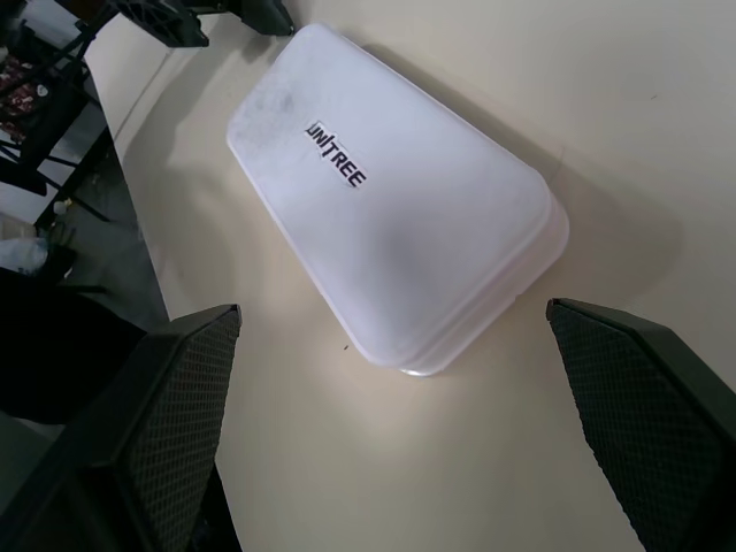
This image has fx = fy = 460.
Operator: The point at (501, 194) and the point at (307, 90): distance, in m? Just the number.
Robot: 0.117
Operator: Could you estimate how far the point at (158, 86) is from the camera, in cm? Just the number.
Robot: 40.5
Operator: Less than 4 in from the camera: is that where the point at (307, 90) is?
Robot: No.
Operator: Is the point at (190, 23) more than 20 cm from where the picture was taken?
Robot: Yes.
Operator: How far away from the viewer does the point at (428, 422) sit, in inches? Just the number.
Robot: 6.2
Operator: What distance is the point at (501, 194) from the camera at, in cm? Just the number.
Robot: 13.8
